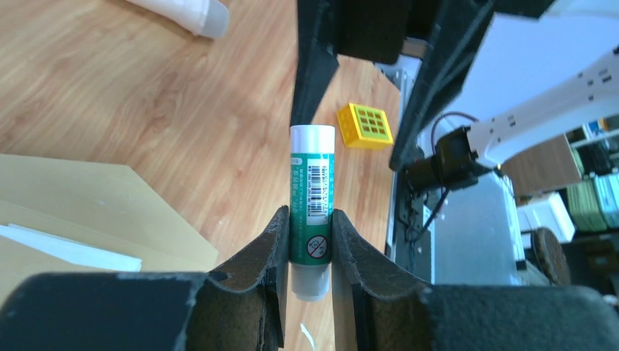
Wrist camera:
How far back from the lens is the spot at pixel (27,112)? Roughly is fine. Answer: 254 millimetres
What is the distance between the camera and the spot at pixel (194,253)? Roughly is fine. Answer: 304 millimetres
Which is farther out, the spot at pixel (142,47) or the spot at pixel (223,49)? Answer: the spot at pixel (223,49)
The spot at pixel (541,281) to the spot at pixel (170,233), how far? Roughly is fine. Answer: 956 millimetres
